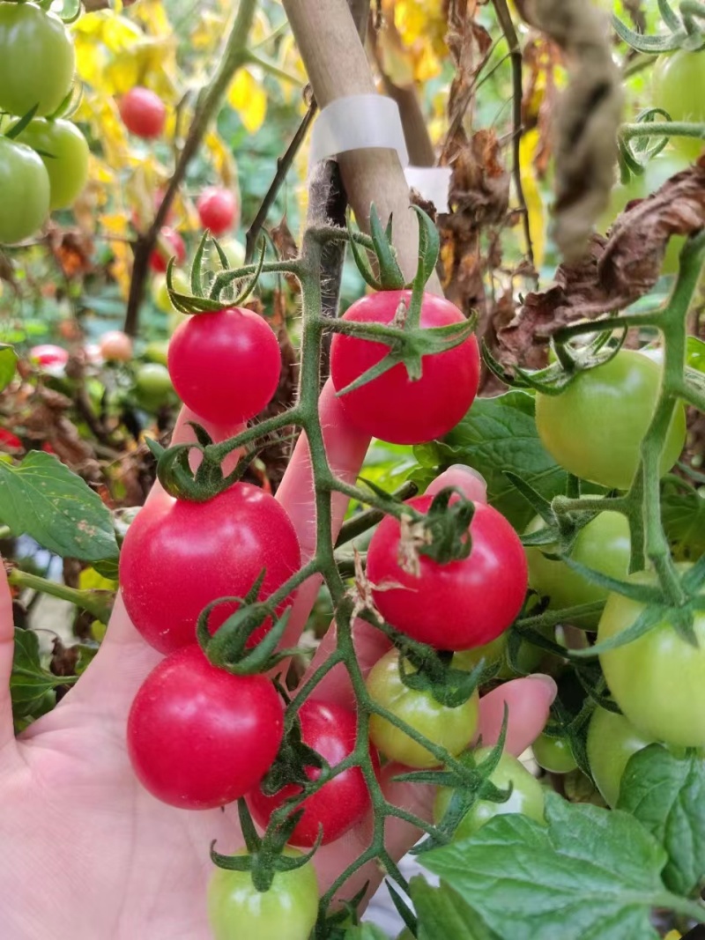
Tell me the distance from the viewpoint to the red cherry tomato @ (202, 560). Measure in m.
I'd say 0.244 m.
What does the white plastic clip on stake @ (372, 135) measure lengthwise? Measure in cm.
About 3.3 cm, I think.
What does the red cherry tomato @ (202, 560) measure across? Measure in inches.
Best guess: 1.3 in.
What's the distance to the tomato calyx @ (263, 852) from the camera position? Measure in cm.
24.0 cm.
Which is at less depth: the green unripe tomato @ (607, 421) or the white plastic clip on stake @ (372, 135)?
Should be the green unripe tomato.
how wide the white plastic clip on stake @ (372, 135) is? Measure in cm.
Something like 2.3 cm.
